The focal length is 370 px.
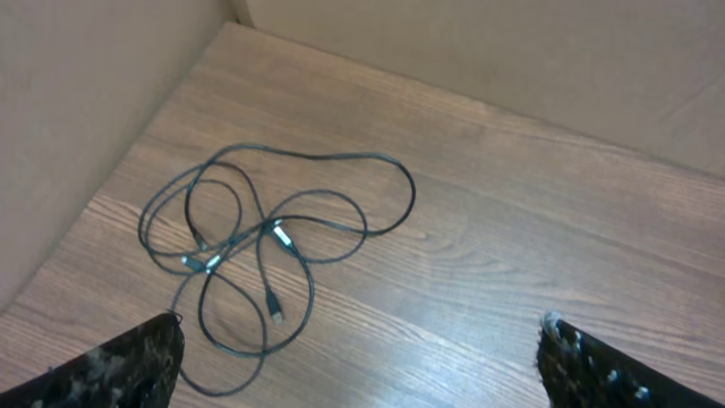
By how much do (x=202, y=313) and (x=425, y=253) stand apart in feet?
1.00

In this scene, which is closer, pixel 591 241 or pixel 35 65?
pixel 35 65

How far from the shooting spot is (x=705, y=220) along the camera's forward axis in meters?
0.53

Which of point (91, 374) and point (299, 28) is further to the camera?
point (299, 28)

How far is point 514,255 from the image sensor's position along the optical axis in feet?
1.67

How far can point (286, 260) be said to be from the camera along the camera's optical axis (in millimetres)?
504

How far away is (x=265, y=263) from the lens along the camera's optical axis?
1.649 feet

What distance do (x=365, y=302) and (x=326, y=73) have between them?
1.283 feet

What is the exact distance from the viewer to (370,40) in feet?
1.96

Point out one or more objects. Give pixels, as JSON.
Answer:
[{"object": "cables", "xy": [278, 235]}]

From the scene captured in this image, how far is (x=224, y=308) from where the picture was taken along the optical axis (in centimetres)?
47.8

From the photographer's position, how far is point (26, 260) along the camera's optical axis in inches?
19.17

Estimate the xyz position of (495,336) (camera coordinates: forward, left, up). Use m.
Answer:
(0.467, -0.168, -0.167)

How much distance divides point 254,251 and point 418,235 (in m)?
0.23

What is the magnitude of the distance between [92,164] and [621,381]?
0.65 meters

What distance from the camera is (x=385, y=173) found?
55.8cm

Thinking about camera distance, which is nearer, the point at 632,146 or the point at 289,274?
the point at 289,274

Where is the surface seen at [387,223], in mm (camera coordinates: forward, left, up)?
(526, -35, -27)
